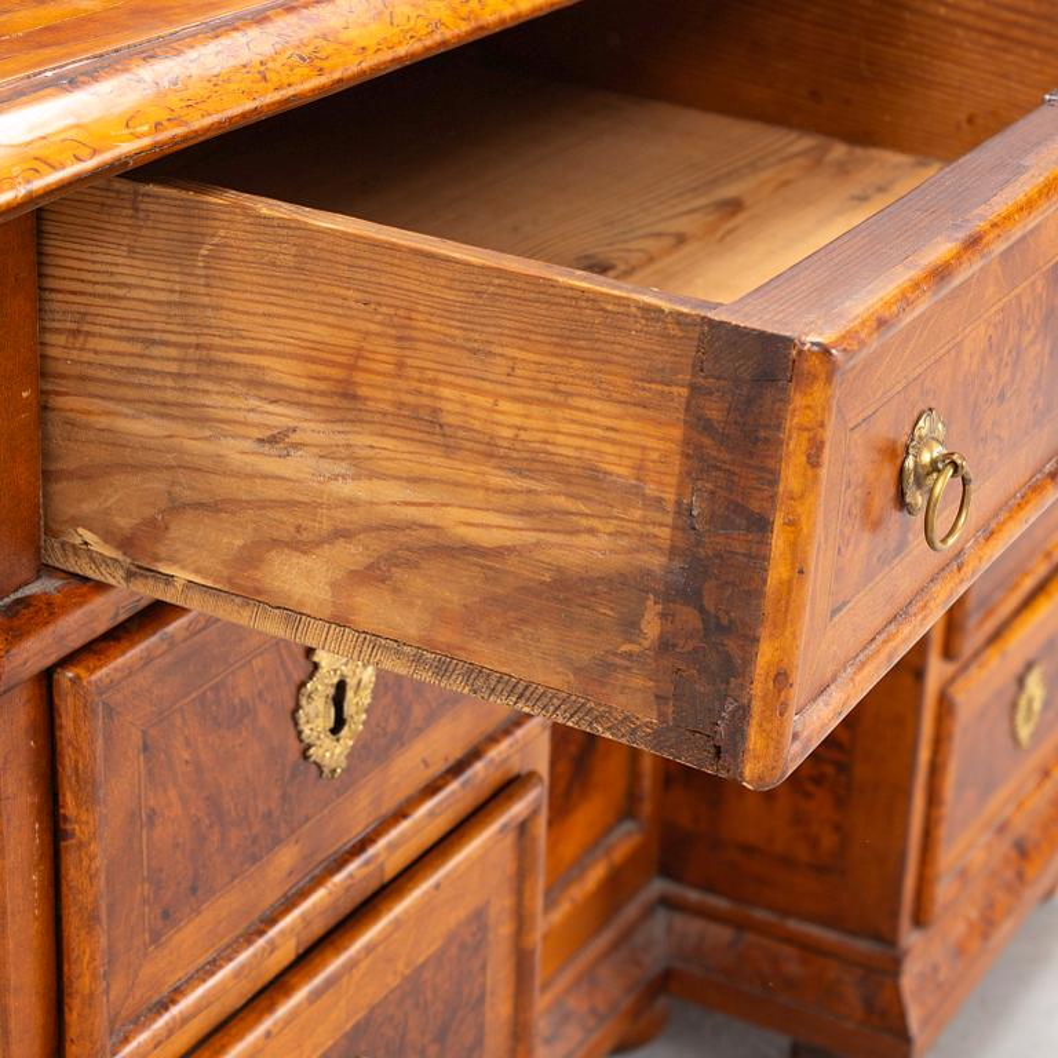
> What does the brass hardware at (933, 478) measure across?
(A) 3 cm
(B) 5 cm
(A) 3 cm
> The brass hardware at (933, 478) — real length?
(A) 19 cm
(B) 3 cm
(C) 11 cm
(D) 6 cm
(D) 6 cm
